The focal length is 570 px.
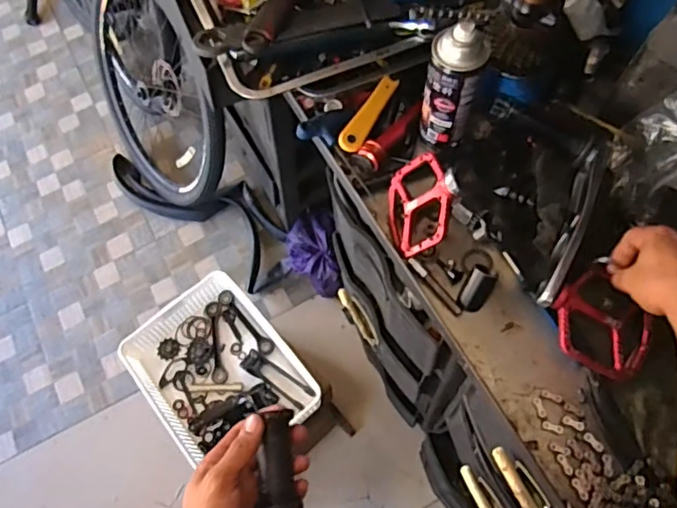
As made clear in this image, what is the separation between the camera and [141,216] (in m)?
1.740

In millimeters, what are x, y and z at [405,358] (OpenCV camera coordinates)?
(105, 165, 899)

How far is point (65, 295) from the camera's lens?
1.651m

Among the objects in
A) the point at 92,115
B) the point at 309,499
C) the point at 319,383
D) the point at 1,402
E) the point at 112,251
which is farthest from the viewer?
the point at 92,115

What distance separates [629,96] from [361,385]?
98.9 cm

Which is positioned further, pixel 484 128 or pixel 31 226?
pixel 31 226

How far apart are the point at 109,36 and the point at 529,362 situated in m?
1.607

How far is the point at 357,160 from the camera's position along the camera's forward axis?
2.355ft

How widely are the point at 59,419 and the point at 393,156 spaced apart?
1.242 metres

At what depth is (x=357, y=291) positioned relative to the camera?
3.257 feet

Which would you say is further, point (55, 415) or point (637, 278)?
point (55, 415)

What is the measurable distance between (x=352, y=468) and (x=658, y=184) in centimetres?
101.0

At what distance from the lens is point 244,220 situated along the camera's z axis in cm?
171.4

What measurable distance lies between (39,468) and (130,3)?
1307 millimetres

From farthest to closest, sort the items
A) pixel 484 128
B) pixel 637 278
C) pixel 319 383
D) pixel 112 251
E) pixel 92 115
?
1. pixel 92 115
2. pixel 112 251
3. pixel 319 383
4. pixel 484 128
5. pixel 637 278

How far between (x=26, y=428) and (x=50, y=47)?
137.3 cm

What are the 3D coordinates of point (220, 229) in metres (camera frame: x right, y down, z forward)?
(-0.357, -0.073, 1.723)

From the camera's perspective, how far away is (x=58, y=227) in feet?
5.764

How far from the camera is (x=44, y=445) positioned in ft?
4.833

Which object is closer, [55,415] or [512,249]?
[512,249]

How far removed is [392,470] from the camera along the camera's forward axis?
4.524ft

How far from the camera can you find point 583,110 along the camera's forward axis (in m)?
0.755

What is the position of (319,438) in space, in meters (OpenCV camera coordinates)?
(-0.046, 0.459, 1.419)
